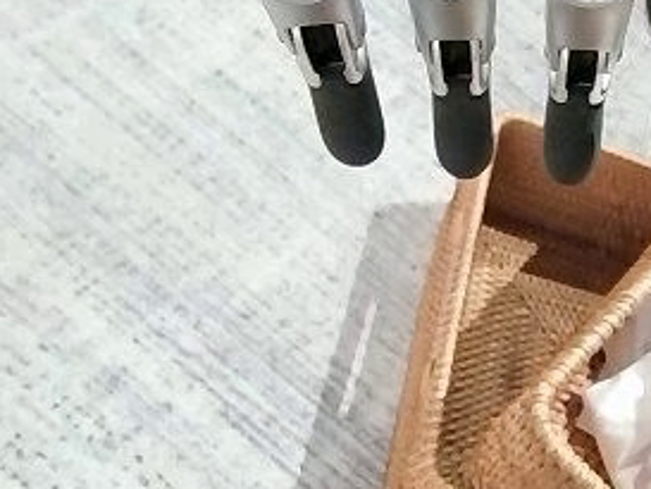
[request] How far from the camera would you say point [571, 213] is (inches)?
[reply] Close to 22.0 in.
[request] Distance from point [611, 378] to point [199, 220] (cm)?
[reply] approx 30.0 cm
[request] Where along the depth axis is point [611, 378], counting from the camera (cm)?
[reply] The camera is 36.7 cm from point [611, 378].
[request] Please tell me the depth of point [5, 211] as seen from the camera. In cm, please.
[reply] The depth is 52.4 cm.
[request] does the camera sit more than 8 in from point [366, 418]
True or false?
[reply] True.
